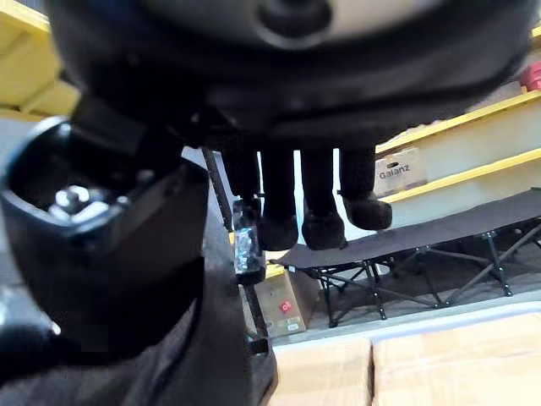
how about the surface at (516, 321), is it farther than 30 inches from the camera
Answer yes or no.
no
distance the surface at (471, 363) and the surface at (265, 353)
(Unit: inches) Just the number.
11.1
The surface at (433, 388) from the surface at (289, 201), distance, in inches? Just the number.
12.2
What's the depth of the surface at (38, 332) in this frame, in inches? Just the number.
2.4
